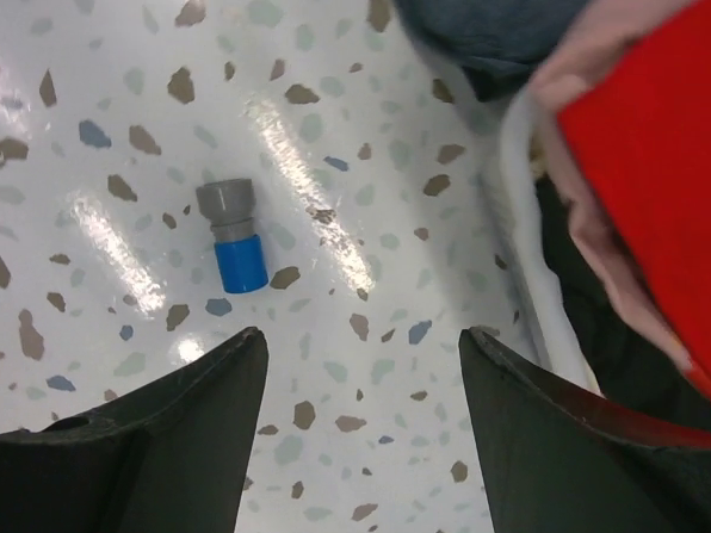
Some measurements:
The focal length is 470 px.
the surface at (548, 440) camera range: 3.1in
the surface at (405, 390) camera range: 13.4in
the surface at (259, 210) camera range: 11.7in
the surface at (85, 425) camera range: 3.0in
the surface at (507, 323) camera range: 13.8in
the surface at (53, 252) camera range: 10.8in
